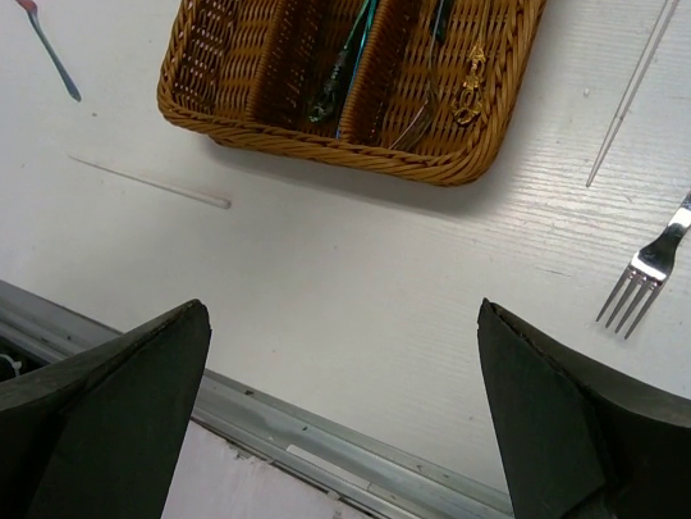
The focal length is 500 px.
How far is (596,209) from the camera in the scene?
0.33 metres

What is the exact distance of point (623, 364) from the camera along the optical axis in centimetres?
31.7

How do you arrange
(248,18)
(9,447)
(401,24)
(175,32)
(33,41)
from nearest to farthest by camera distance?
(9,447)
(401,24)
(175,32)
(248,18)
(33,41)

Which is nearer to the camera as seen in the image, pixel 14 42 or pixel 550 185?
pixel 550 185

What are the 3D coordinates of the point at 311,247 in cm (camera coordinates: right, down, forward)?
(-2.8, -1.0, 42.5)

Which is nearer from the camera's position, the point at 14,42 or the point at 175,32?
the point at 175,32

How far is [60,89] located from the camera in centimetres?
58.6

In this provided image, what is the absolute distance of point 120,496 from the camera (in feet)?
0.32

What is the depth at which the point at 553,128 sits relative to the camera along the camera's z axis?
35.2 cm

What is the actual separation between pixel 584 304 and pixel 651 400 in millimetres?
279

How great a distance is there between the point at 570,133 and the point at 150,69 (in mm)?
420

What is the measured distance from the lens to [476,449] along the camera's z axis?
35.0 cm

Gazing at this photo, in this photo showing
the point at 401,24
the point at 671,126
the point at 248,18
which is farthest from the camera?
the point at 248,18

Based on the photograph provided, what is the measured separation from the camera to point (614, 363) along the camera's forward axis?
320mm

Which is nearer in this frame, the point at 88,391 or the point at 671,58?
the point at 88,391

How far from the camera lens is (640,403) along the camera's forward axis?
75 mm

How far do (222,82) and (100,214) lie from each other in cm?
19.7

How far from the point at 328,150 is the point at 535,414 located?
0.28 meters

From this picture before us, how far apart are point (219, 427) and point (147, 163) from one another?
270 millimetres

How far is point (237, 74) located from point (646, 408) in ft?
1.51

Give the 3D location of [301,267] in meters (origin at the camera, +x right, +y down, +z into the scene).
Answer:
(-0.037, 0.006, 0.427)

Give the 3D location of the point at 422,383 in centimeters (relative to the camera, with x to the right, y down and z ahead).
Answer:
(5.8, 9.2, 37.2)

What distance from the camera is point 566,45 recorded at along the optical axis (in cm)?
35.4
